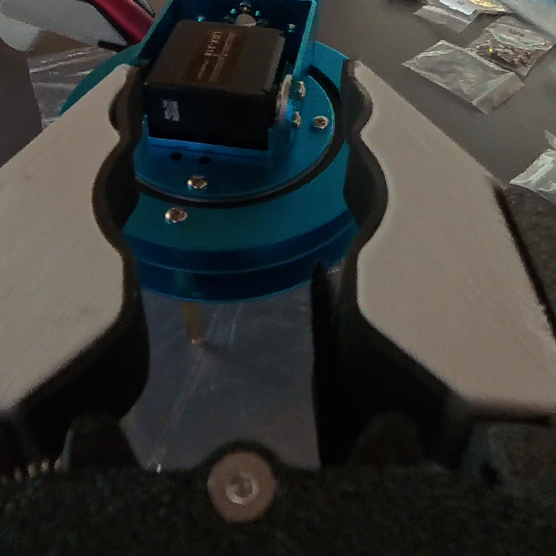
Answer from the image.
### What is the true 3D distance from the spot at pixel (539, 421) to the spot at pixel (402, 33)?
34.1 cm

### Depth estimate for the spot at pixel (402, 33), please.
35.4 cm

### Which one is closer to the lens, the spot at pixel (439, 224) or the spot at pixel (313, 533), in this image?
The spot at pixel (313, 533)

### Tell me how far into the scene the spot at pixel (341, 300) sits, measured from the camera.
8.1 cm

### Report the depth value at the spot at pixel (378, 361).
7.5 cm

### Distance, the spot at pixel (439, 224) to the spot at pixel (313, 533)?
4.8 cm

